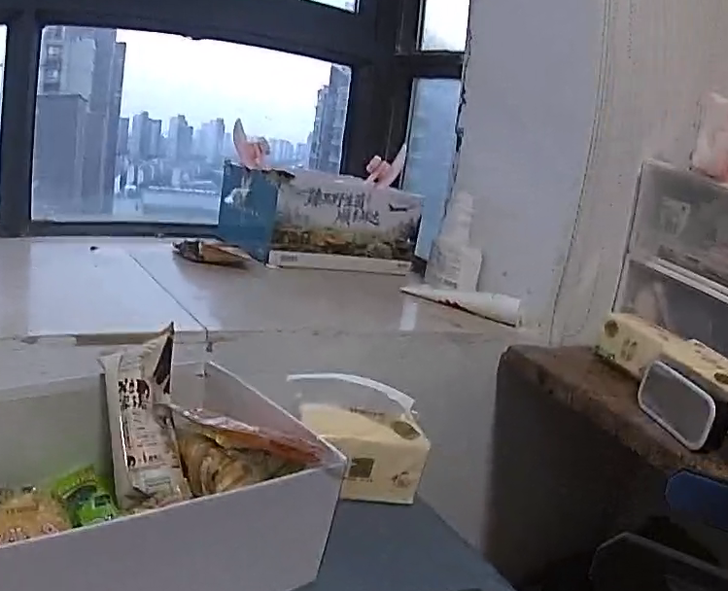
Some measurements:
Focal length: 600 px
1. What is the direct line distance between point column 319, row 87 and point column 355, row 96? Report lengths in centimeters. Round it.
Approximately 8cm
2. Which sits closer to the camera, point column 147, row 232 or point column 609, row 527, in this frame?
Point column 147, row 232
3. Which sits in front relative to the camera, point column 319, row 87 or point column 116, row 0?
Point column 116, row 0
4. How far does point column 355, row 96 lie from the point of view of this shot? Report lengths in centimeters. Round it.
Approximately 127cm
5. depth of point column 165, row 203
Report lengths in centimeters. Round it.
Approximately 114cm
